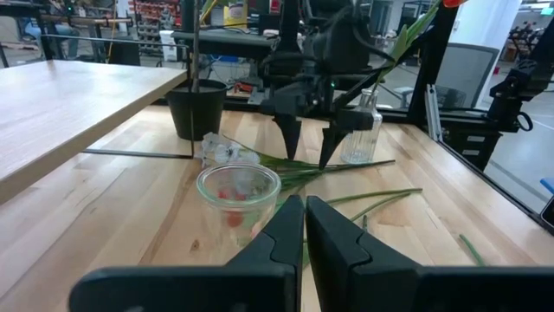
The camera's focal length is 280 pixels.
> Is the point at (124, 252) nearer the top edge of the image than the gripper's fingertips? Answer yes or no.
No
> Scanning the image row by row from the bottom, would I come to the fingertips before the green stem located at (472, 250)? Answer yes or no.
No
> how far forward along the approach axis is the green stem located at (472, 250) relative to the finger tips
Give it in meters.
0.171 meters
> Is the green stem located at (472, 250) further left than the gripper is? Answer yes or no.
No
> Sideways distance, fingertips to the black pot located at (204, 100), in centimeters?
14.6 centimeters left
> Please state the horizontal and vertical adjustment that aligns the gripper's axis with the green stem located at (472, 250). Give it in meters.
0.213 meters right, 0.154 meters down
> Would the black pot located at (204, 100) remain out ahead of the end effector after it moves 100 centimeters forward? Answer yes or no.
No
